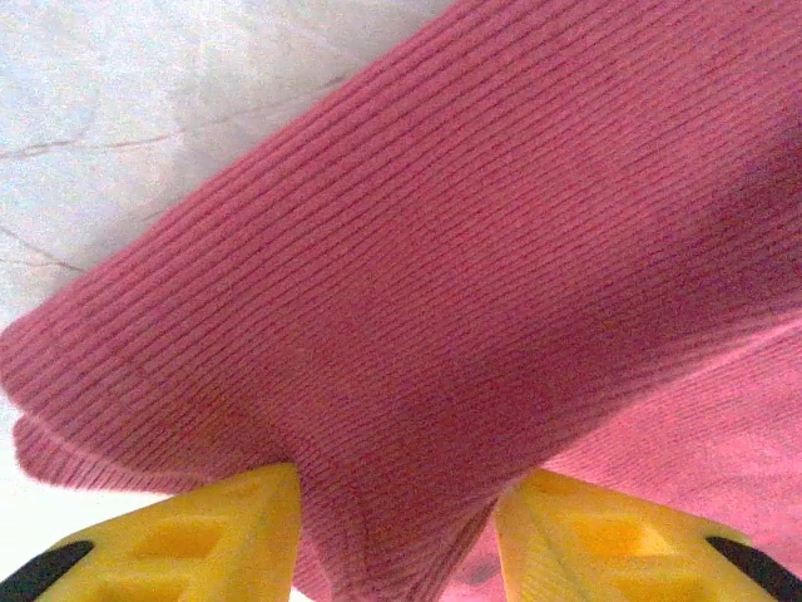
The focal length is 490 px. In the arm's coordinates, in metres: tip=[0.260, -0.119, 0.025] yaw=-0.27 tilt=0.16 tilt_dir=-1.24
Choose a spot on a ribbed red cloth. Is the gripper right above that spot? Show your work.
Ribbed red cloth: pixel (516, 253)
Where the gripper would land: (397, 489)
Error right in the picture: about 0.018 m
Error up in the picture: about 0.047 m
Picture right, in the arm's axes = (cos(yaw), sin(yaw)) = (cos(-0.27), sin(-0.27)) = (0.964, -0.267)
Picture up, in the arm's axes = (-sin(yaw), cos(yaw)) = (0.267, 0.964)
Move = error right * picture right + error up * picture up = 0.018 * (0.964, -0.267) + 0.047 * (0.267, 0.964) = (0.030, 0.041) m
New position = tip + move = (0.260, -0.119) + (0.030, 0.041) = (0.290, -0.078) m
Distance to move = sqrt(0.030^2 + 0.041^2) = 0.051 m
Lined up (within 0.02 m)? 0.051 >= 0.02, so no
